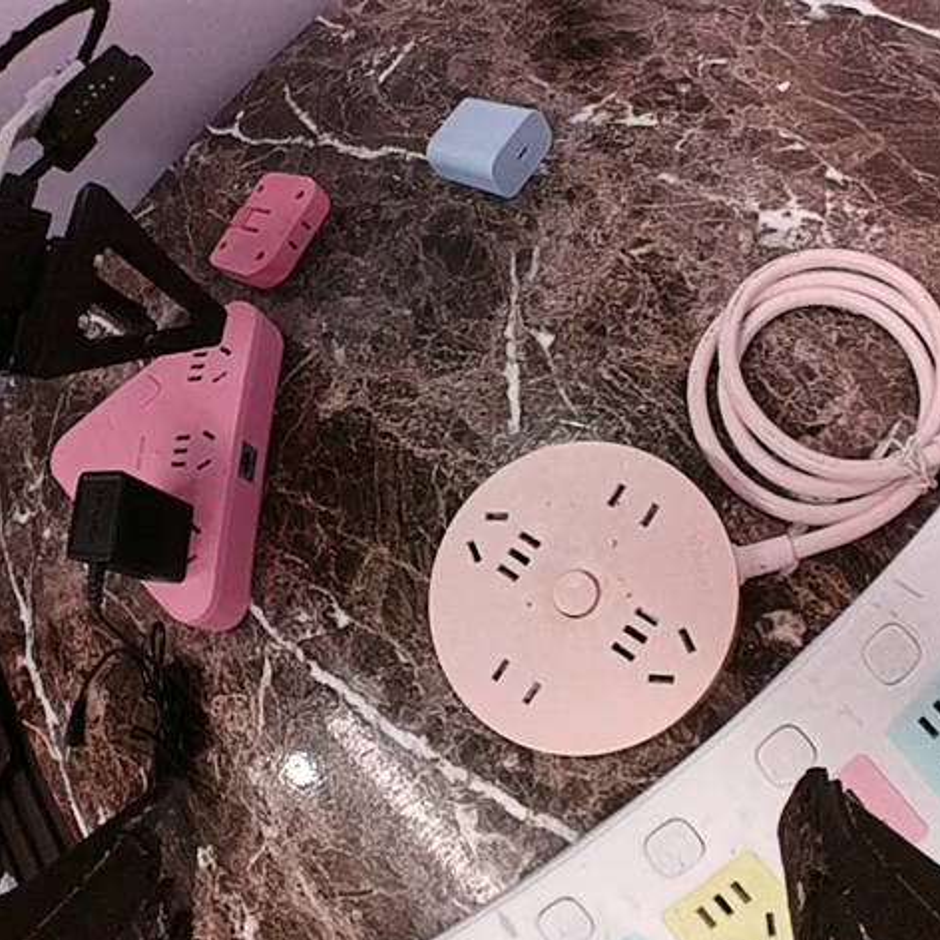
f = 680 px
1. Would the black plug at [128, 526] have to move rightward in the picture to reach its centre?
yes
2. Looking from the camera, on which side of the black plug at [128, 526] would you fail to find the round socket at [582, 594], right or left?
left
